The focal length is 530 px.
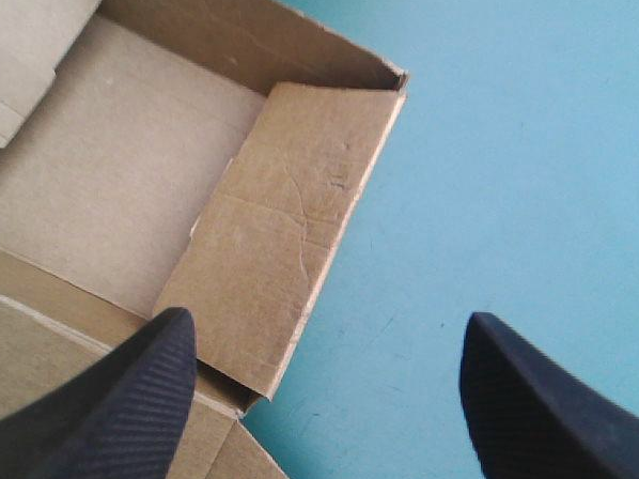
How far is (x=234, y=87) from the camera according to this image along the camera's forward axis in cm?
37.2

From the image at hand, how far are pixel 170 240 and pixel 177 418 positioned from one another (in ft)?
0.83

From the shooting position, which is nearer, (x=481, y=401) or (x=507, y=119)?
(x=481, y=401)

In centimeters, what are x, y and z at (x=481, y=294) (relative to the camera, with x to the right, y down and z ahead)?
(11.8, 4.0, 38.8)

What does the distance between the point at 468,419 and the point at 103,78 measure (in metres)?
0.34

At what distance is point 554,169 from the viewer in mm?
413

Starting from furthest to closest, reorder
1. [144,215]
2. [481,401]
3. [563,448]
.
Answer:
[144,215], [481,401], [563,448]

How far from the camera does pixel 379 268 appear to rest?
38.4cm

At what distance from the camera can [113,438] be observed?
8.1 centimetres

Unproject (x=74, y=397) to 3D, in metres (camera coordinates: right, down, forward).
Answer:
(-0.037, 0.024, 0.083)

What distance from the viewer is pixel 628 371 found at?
0.39 meters

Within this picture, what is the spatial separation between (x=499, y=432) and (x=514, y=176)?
0.34 meters

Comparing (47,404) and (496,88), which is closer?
(47,404)

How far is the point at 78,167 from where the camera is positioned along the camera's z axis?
1.155 feet

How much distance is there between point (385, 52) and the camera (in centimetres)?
41.0

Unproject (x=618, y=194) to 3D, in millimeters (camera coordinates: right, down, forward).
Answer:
(236, -36, 417)

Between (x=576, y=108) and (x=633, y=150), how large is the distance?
0.185 feet

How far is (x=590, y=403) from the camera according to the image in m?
0.08

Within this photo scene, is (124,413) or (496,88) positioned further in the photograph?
(496,88)

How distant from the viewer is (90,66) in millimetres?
362

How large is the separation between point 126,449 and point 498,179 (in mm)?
370

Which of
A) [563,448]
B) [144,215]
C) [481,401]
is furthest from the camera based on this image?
[144,215]
